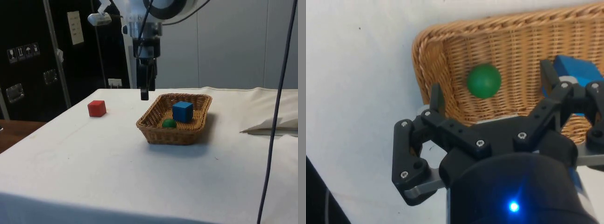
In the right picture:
- What does the green ball near 484,80 measure across, in cm? Number only.
= 4.4
